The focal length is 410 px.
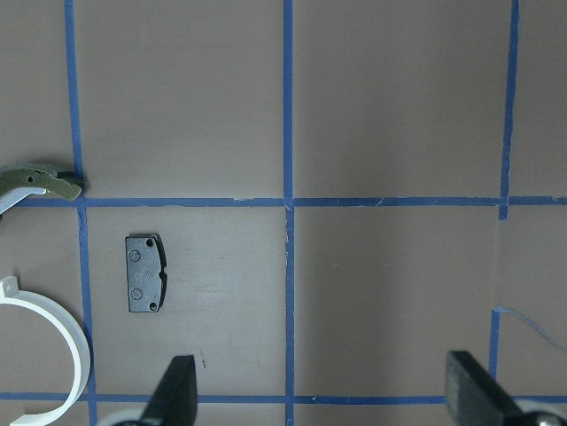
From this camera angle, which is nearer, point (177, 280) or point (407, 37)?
point (407, 37)

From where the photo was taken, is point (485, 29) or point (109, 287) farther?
point (109, 287)

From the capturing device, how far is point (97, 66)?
0.453 metres

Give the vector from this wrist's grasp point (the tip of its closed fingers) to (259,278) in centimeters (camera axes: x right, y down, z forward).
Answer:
(-4.4, 1.7, 31.9)

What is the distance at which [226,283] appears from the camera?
481 millimetres

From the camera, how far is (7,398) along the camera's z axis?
502mm

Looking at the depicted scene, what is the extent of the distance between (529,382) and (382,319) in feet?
0.634

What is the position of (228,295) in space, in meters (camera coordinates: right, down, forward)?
(-0.068, 0.095, 0.482)

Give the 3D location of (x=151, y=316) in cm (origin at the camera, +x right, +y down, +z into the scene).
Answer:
(-16.0, 12.0, 48.7)

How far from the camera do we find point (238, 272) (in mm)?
479

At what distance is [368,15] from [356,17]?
0.044 ft

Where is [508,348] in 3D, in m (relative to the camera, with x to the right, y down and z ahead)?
(0.262, 0.157, 0.484)

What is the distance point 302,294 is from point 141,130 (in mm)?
261

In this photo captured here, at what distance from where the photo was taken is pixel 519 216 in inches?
18.31

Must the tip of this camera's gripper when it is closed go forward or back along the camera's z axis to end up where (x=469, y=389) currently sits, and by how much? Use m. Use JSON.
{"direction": "back", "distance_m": 0.034}

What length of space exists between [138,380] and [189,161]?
0.888 feet

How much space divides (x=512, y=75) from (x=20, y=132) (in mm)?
551

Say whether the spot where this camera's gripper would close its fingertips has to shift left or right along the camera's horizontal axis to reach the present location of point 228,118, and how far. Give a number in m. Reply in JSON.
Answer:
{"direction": "left", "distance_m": 0.077}

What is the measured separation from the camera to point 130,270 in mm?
471

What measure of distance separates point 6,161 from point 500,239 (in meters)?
0.570

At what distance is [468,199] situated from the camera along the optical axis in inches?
18.24

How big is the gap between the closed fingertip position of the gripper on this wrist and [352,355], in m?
0.352

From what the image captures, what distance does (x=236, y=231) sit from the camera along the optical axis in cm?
47.3

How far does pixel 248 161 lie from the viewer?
0.463 meters
